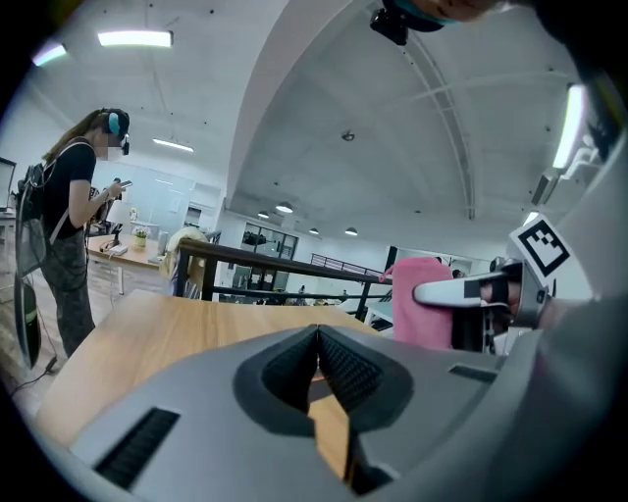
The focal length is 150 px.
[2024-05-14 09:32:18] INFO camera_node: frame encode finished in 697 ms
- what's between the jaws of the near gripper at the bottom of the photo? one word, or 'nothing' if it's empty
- nothing
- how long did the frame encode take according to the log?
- the frame encode took 697 ms.
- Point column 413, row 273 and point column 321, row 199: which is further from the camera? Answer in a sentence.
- The more distant is point column 321, row 199.
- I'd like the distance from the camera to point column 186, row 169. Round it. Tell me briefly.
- 3.4 m or so.
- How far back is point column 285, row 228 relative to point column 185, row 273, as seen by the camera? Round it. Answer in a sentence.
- I'd say 6.4 m.
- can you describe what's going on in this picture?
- it's a fisheye view from a gripper over a wooden table in a big, bright indoor space with white walls and ceiling lights. someone with a headset and a backpack is standing on the left, looking at something in their hands. on the right there's another gripper-like device with a black and white square marker, next to something pink and soft-looking.
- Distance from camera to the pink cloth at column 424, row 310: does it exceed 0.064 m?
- yes
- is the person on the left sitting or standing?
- they're standing up.
